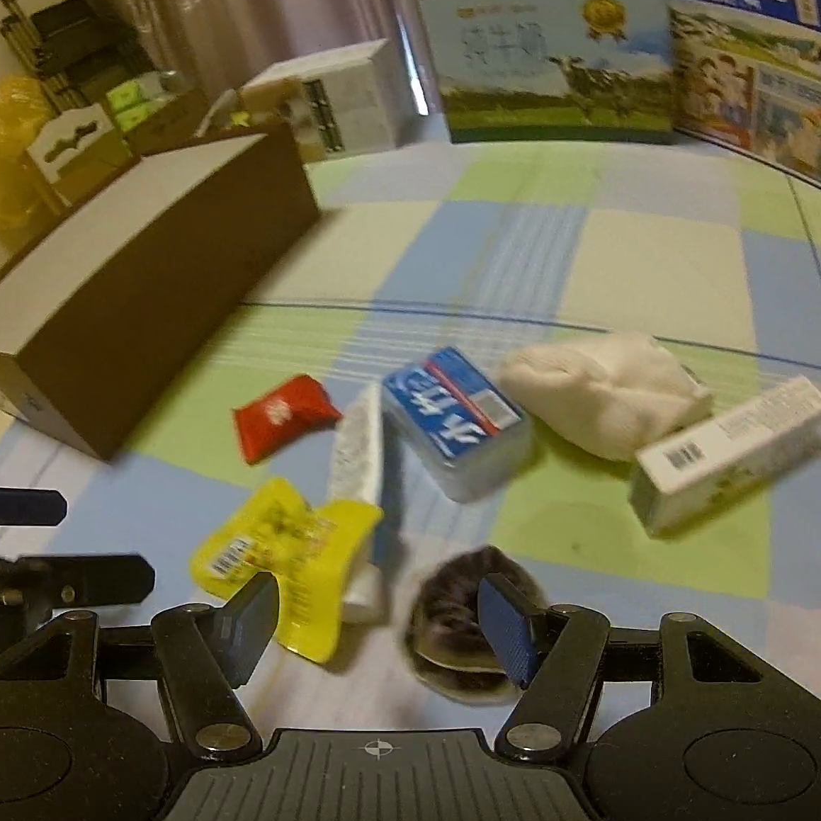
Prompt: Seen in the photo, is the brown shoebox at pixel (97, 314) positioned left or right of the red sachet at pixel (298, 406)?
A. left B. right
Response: A

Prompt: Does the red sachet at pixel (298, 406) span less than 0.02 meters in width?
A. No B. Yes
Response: A

